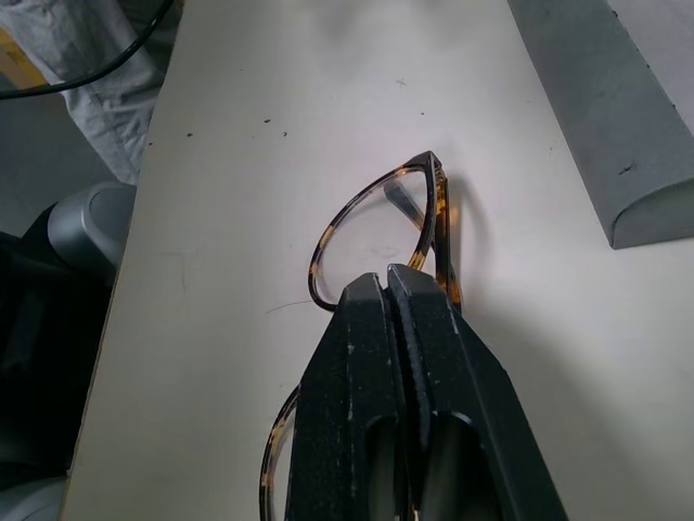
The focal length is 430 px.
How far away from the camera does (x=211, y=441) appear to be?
0.117 metres

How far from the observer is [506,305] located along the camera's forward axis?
0.384 feet

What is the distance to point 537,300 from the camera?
116mm

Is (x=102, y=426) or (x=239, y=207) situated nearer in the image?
(x=102, y=426)

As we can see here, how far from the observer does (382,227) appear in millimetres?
141

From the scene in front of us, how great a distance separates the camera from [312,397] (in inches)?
2.47

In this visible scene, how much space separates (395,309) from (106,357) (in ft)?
0.359

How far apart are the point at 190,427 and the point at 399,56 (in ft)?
0.550

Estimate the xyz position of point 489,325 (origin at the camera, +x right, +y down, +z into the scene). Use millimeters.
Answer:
(39, 18, 115)

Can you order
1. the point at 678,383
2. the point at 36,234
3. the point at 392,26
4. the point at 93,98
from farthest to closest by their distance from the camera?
the point at 93,98 > the point at 36,234 > the point at 392,26 > the point at 678,383

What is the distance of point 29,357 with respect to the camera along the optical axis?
0.262m

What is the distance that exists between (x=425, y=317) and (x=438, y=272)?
0.052 metres

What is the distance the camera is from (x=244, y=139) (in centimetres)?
18.2

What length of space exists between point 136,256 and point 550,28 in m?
0.171

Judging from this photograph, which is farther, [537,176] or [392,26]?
[392,26]

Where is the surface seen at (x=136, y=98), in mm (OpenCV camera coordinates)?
(-468, -360, 949)

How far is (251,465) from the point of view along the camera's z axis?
4.37 inches

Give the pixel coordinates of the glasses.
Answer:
(374,233)
